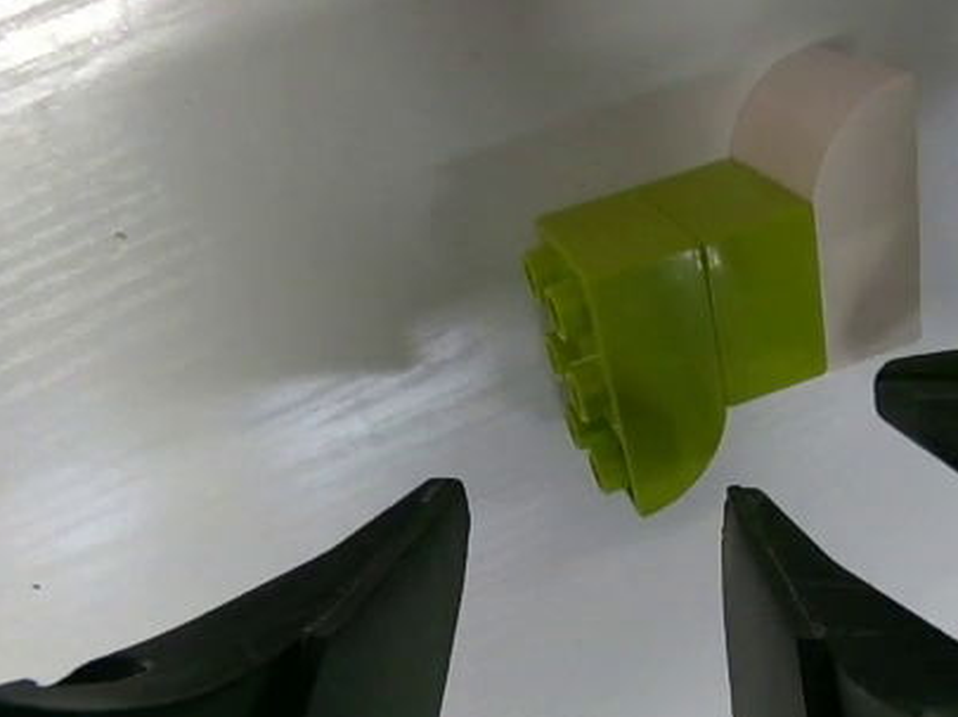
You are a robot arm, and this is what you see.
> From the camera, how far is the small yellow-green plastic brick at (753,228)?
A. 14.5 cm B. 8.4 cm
A
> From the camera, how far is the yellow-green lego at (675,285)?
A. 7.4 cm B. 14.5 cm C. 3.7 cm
B
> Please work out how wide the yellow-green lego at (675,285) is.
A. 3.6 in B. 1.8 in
B
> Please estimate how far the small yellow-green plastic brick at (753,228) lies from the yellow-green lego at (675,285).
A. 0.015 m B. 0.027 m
A
